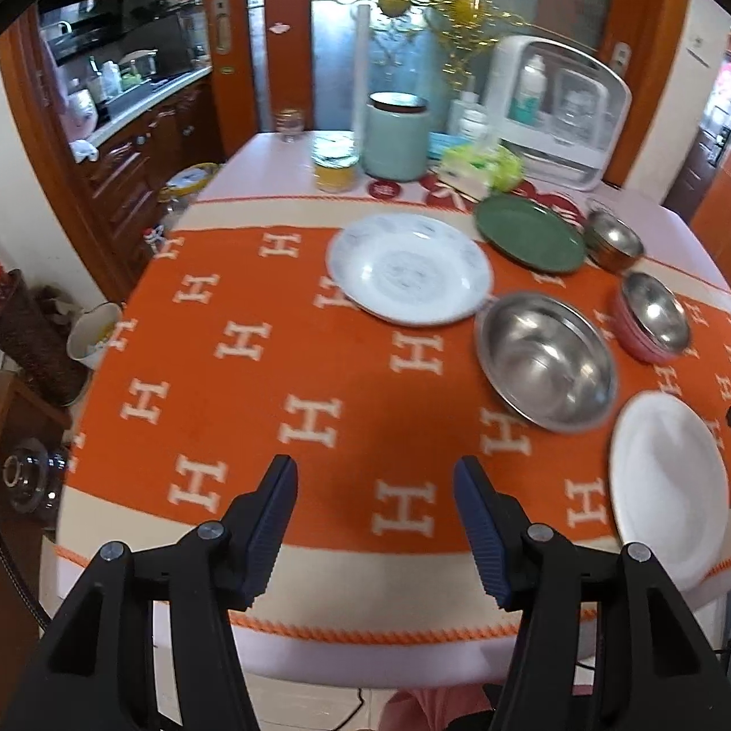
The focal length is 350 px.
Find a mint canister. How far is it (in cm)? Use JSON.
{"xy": [395, 138], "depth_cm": 43.9}
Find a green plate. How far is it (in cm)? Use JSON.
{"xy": [528, 232], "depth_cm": 45.3}
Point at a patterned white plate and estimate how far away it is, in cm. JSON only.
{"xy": [410, 267], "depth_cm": 39.1}
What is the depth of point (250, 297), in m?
0.366
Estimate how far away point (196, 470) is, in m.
0.268
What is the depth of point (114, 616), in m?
0.044
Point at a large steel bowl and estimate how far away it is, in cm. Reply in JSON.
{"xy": [545, 362], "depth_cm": 33.9}
